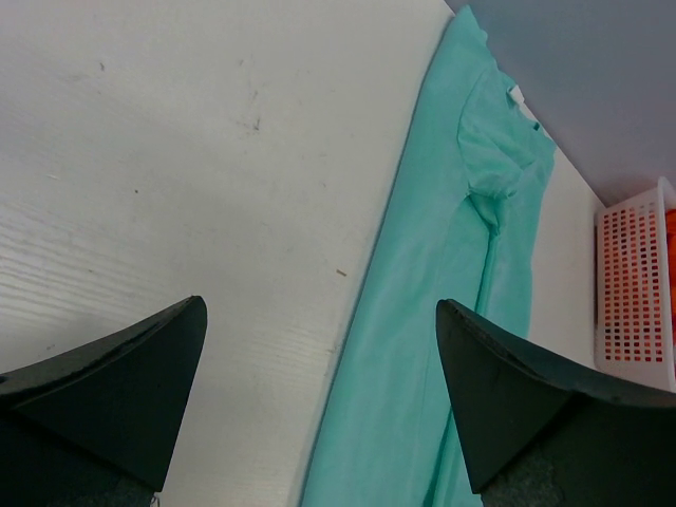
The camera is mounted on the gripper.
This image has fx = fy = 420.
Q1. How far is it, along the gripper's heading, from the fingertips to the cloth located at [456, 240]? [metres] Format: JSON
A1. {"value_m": 0.21}

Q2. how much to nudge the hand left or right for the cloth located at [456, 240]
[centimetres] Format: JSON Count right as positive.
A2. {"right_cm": 13}

